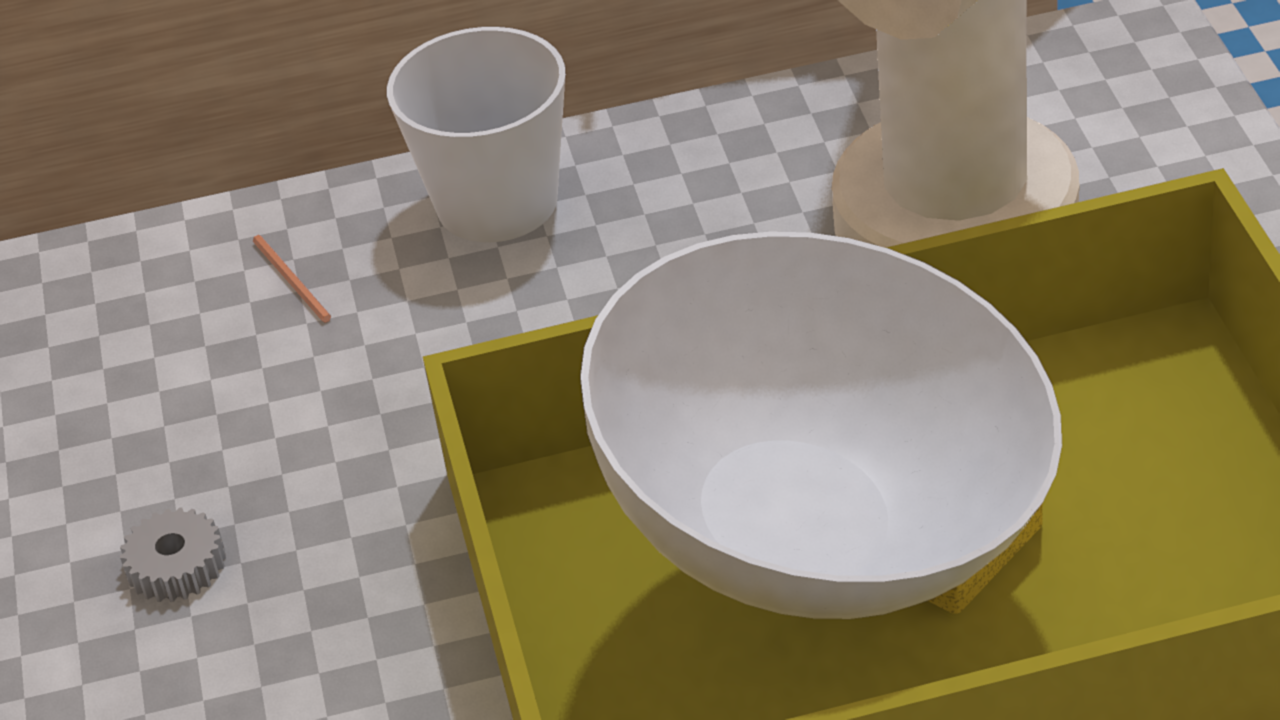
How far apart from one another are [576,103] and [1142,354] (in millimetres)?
575

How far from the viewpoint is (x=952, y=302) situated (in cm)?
118.7

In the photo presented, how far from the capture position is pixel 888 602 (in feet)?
3.534

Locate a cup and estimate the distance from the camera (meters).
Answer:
[479,96], 1.429 meters

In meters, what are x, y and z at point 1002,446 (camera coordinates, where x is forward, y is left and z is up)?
(1.165, -0.153, -0.036)

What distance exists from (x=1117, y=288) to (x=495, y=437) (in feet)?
0.989

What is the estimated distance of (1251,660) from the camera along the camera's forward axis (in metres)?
1.097

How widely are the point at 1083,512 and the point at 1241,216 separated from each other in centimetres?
15.5

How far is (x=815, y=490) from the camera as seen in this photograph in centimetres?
118.3

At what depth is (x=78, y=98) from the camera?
1.688 metres

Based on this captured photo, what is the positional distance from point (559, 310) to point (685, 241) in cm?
7.8

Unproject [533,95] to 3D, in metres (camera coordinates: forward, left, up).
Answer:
(1.418, 0.055, 0.136)

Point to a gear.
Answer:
(173, 554)

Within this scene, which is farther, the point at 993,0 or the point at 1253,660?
the point at 993,0

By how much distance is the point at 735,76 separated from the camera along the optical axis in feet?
5.870

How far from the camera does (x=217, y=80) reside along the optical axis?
1.702 m

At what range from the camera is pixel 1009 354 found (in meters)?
1.169

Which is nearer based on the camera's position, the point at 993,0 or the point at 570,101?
the point at 993,0

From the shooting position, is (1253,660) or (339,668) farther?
(339,668)
